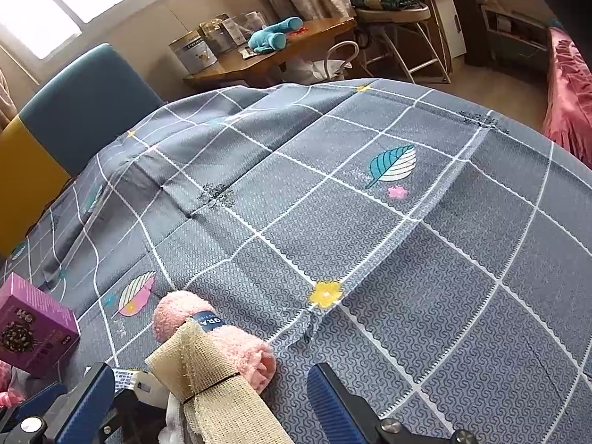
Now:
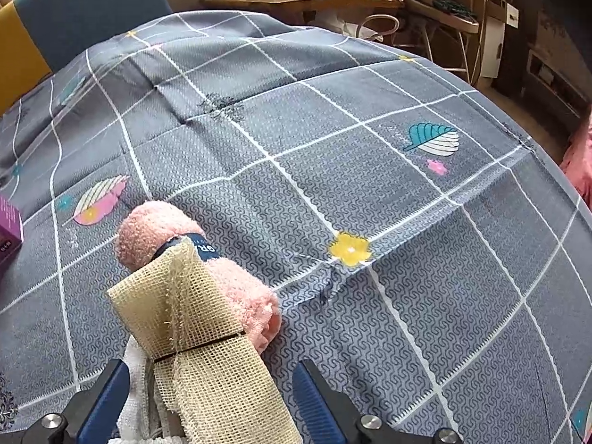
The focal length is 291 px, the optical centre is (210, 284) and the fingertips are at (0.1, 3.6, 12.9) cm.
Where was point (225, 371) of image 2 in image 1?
[227, 401]
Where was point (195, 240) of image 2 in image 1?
[204, 316]
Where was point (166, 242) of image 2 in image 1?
[184, 321]
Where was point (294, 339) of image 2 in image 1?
[287, 373]
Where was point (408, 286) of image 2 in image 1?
[377, 309]
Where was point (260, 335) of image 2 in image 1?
[258, 375]
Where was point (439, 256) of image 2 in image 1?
[404, 275]
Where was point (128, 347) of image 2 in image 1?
[169, 400]
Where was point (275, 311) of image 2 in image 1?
[267, 355]
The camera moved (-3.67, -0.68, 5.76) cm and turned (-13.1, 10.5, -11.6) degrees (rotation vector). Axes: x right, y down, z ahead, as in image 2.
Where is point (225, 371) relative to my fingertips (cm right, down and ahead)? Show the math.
Match in image 1: (227, 401)
Lens distortion: small
Without the rotation = (227, 401) rotated by (13.1, -10.5, 11.6) degrees = (158, 326)
Disparity in x = 158 − 225 = -67 px
Pixels from centre = 158 − 210 = -52 px
Depth = (focal length × move right − pixels from centre × move ahead) ÷ disparity = (291 × (-3.67) − (-52) × 5.76) ÷ (-67) = (-1067.97 − (-299.52)) ÷ (-67) = -768.45 ÷ (-67) = 11.5 cm
Right of the camera ≈ 0.6 cm
Down from the camera ≈ 3.6 cm
From the fingertips = (right, down, depth) − fingertips = (0.6, 3.6, 11.5) − (0.1, 3.6, 12.9) = (0.5, 0.0, -1.4) cm
If I closed now, would that point be between the fingertips? yes
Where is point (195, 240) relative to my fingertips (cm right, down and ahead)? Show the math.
Match in image 1: (204, 316)
Lens distortion: small
Without the rotation = (204, 316) rotated by (13.1, -10.5, 11.6) degrees = (150, 242)
Disparity in x = 150 − 195 = -45 px
Pixels from centre = 150 − 210 = -60 px
Depth = (focal length × move right − pixels from centre × move ahead) ÷ disparity = (291 × (-3.67) − (-60) × 5.76) ÷ (-45) = (-1067.97 − (-345.6)) ÷ (-45) = -722.37 ÷ (-45) = 16.1 cm
Right of the camera = (x − centre x) × depth ÷ focal length = (195 − 210) × 16.1 ÷ 291 = -0.8 cm
Down from the camera = (y − centre y) × depth ÷ focal length = (240 − 284) × 16.1 ÷ 291 = -2.4 cm
From the fingertips = (right, down, depth) − fingertips = (-0.8, -2.4, 16.1) − (0.1, 3.6, 12.9) = (-0.9, -6.0, 3.2) cm
If I closed now, would that point be between the fingertips? no
